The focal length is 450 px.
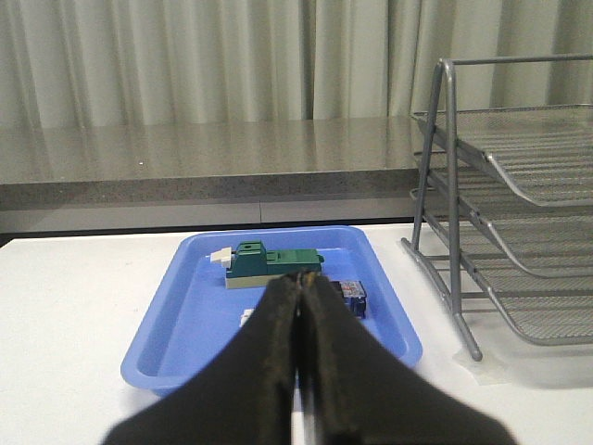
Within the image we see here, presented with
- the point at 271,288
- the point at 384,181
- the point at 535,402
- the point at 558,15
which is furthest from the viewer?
the point at 558,15

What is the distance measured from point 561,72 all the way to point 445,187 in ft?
3.324

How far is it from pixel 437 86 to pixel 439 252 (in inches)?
9.33

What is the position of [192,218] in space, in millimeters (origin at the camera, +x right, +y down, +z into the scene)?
(-177, 28, 767)

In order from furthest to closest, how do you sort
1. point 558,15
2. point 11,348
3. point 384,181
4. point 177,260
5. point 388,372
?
point 558,15 > point 384,181 > point 177,260 > point 11,348 > point 388,372

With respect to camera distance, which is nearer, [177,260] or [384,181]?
[177,260]

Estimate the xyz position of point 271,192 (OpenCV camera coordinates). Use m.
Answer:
(-0.044, -0.016, 0.749)

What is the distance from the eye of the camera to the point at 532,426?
1.153 ft

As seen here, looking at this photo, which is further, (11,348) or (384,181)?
(384,181)

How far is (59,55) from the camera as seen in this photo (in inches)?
49.91

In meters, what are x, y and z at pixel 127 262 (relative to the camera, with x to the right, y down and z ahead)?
(-0.246, 0.088, 0.660)

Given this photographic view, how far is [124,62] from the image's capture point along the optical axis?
126.9cm

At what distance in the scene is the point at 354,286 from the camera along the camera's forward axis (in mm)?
503

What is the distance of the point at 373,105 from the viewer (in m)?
1.279

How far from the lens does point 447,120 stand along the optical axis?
45.6 cm

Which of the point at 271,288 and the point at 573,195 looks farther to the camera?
the point at 573,195

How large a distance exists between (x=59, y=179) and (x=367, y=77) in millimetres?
824

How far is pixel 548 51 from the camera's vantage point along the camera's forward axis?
122.0cm

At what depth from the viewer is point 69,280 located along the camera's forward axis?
0.616m

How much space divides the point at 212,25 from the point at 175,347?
99.9 cm

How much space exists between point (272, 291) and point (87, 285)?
0.570 meters

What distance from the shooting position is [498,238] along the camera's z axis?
1.248 feet
